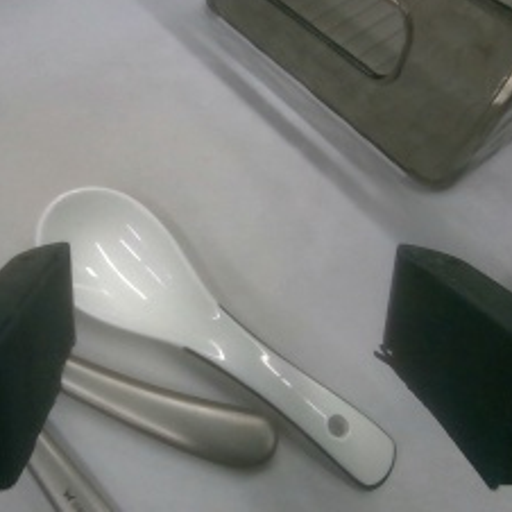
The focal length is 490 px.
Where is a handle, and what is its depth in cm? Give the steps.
Pixel: (356, 445)
Edges: (213, 334), (389, 470)
Apparent span = sqrt((389 - 213)^2 + (470 - 334)^2) = 222 px
Actual span ≈ 6.4 cm
Distance = focal length * actual span / apparent span = 490 * 6.4 / 222 = 14.1 cm
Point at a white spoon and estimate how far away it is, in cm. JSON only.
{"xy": [141, 291], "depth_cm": 16.6}
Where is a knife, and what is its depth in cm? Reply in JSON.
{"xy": [216, 431], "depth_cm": 14.9}
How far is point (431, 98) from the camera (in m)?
0.159
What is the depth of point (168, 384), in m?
0.163
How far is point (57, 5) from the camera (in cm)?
25.8
